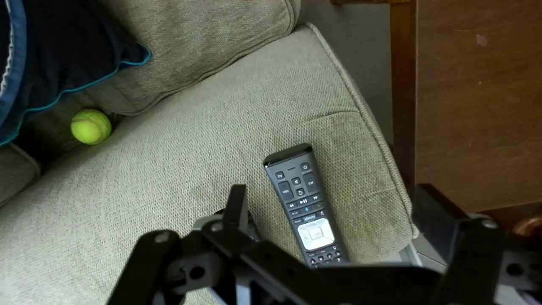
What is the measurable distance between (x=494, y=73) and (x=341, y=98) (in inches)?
8.26

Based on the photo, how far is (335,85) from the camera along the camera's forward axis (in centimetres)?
37.7

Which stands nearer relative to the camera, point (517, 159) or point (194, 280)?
point (194, 280)

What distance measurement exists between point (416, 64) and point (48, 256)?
53.1cm

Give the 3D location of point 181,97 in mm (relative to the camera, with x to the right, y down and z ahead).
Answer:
(-147, -92, 495)

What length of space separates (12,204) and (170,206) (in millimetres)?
290

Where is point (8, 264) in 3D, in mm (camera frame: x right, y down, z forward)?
(-350, 145, 412)

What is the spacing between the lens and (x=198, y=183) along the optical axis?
366 mm

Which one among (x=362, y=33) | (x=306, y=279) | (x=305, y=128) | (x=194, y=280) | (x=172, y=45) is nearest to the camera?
(x=306, y=279)

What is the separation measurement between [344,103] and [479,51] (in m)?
0.189

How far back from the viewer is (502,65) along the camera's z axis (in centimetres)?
39.5

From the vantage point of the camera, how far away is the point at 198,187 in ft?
1.196

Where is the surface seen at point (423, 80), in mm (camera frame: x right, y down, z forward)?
(195, -96, 402)

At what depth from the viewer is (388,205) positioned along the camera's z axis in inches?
13.85

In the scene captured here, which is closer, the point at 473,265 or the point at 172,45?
the point at 473,265

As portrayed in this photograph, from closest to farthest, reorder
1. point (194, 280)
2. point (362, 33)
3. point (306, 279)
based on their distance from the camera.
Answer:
1. point (306, 279)
2. point (194, 280)
3. point (362, 33)

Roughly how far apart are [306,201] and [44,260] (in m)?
0.350

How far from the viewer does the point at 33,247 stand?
1.343 feet

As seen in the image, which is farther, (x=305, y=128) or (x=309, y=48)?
(x=309, y=48)

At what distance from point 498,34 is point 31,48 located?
564 mm

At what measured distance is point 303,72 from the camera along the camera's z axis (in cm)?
40.7

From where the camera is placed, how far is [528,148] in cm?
44.3

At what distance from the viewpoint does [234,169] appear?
0.359 metres
